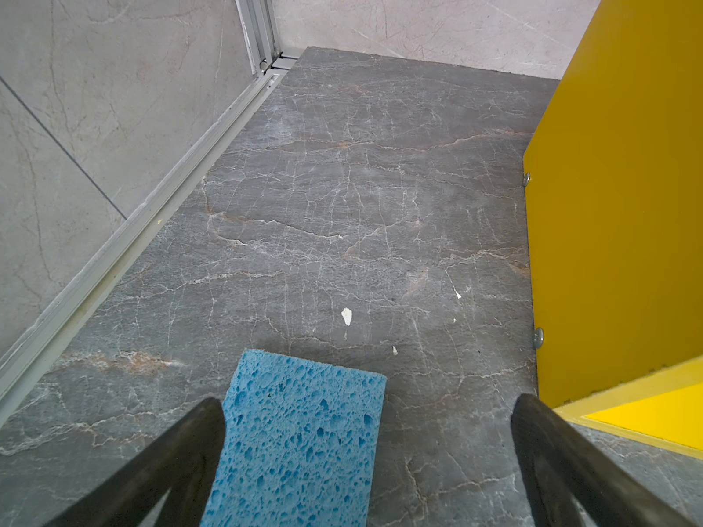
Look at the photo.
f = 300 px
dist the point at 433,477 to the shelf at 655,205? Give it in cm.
About 13.8 cm apart.

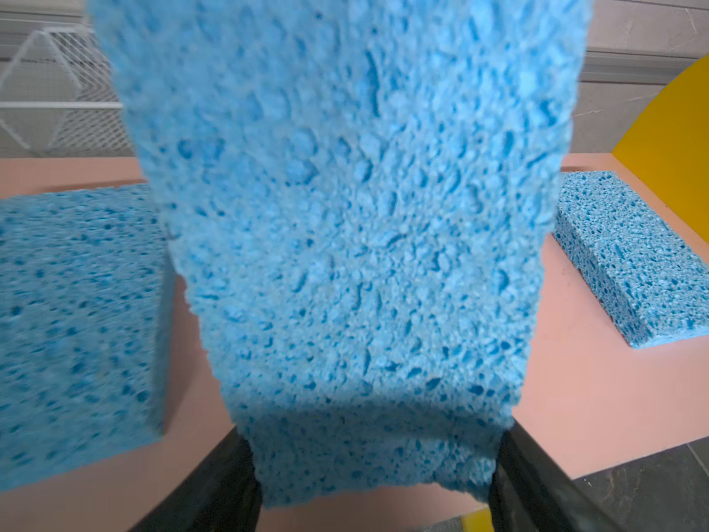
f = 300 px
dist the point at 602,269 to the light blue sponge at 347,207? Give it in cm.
About 17.4 cm apart.

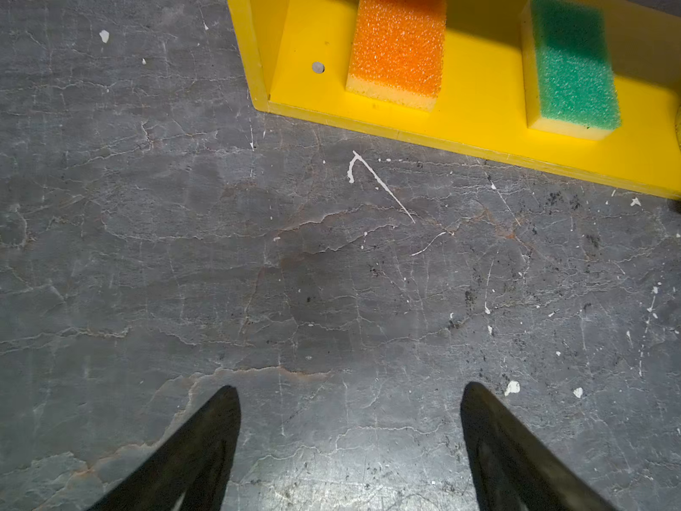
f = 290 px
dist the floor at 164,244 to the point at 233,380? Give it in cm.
About 9.2 cm apart.

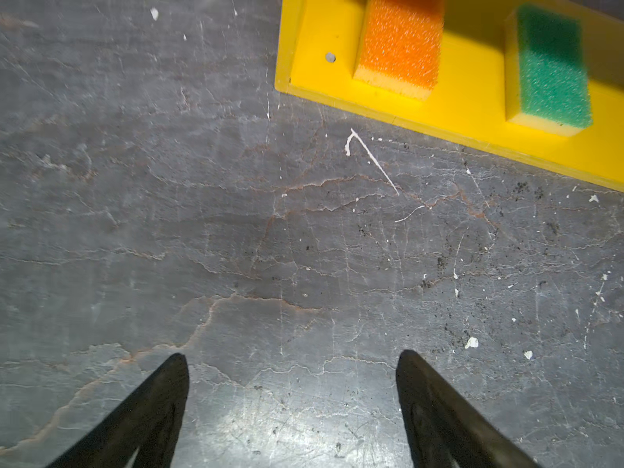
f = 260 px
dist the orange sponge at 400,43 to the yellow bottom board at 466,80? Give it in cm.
About 8.2 cm apart.

